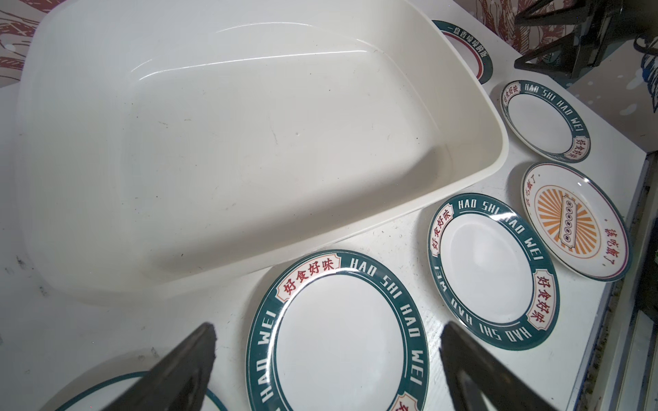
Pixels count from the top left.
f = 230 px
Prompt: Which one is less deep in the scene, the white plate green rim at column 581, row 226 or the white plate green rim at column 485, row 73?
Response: white plate green rim at column 581, row 226

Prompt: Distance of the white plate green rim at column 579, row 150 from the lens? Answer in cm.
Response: 42.2

